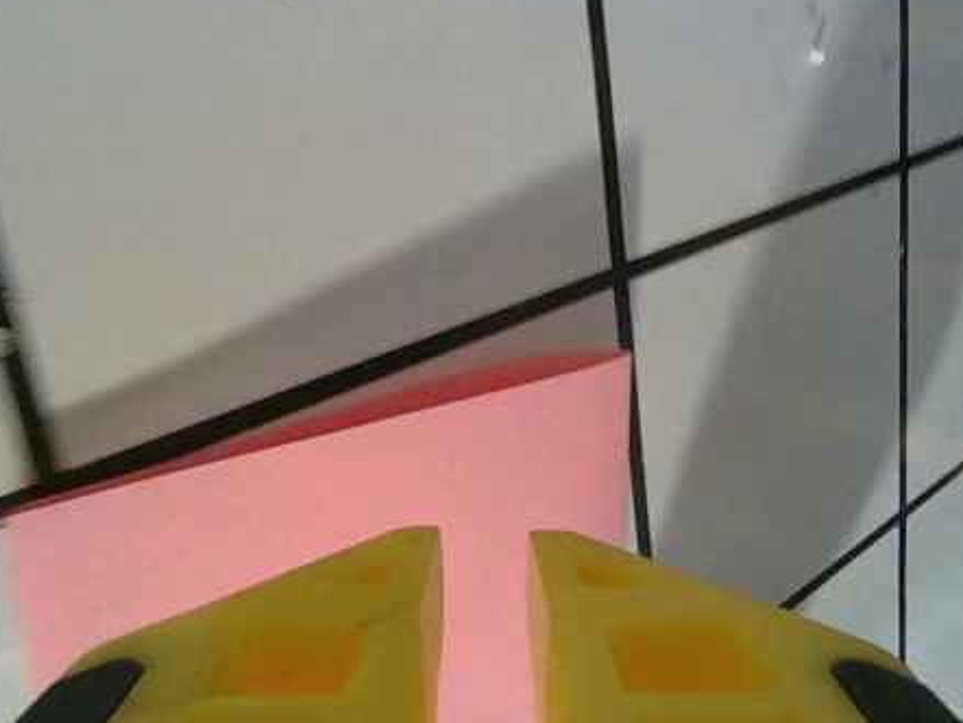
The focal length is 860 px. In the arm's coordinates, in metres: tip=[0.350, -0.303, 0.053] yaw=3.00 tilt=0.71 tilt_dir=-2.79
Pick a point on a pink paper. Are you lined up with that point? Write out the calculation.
Pink paper: at (500, 454)
Going straight down, the gripper lands at: (307, 456)
Gap right in the picture ≈ 0.035 m
Gap up in the picture ≈ -0.007 m
Picture right, in the arm's axes = (cos(yaw), sin(yaw)) = (cos(3.00), sin(3.00)) = (-0.990, 0.141)
Picture up, in the arm's axes = (-sin(yaw), cos(yaw)) = (-0.141, -0.990)
Move = gap right · picture right + gap up · picture up = 0.035 · (-0.990, 0.141) + (-0.007) · (-0.141, -0.990) = (-0.034, 0.012) m
Target = tip + move = (0.350, -0.303) + (-0.034, 0.012) = (0.316, -0.291) m
Length of the move = √((-0.034)² + 0.012²) = 0.036 m
Lined up (within 0.02 m)? 0.036 ≥ 0.02, so no
